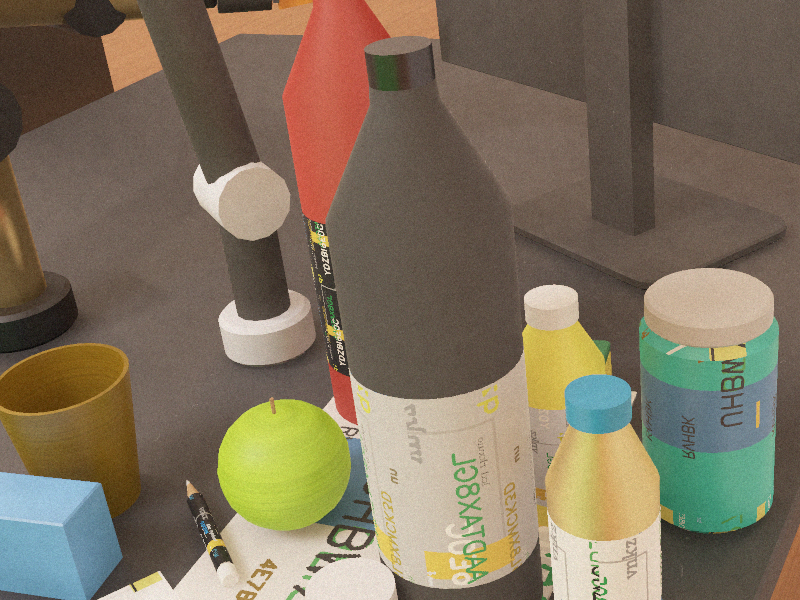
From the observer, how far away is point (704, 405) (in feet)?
2.04

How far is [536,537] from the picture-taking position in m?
0.61

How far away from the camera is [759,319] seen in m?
0.61

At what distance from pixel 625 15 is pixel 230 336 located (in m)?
0.41

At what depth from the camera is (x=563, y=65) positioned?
1054mm

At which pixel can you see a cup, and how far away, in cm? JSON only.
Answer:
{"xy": [81, 428], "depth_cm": 70.5}

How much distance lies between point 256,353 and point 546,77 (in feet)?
1.31

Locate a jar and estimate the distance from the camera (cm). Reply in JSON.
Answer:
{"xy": [710, 396], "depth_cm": 61.8}

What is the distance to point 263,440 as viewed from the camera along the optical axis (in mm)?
677

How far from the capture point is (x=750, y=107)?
0.88 meters

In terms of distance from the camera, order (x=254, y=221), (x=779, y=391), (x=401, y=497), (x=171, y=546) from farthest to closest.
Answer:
(x=254, y=221)
(x=779, y=391)
(x=171, y=546)
(x=401, y=497)

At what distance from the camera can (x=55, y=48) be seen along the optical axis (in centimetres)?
173.6

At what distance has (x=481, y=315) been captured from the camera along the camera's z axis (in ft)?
1.72

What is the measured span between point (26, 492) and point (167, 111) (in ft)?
3.12

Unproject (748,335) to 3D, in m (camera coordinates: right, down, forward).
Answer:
(0.184, 0.019, 0.606)

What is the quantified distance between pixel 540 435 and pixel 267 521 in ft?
0.56

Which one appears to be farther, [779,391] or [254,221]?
[254,221]

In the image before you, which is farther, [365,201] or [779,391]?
[779,391]

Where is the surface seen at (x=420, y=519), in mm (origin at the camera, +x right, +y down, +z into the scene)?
(10, 109, 573)
